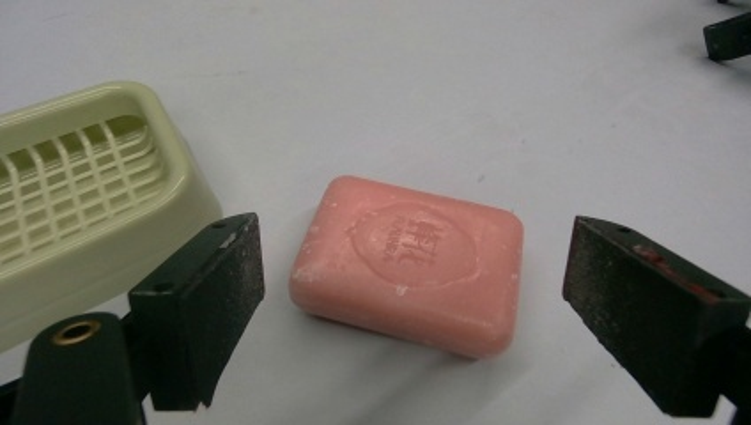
From the image, the width of the soap is estimated at 2 inches.
From where the picture was taken, the soap is about 5 inches away.
From where the picture was taken, the dish is about 6 inches away.
The object referred to as the soap is roughly 3 inches long.
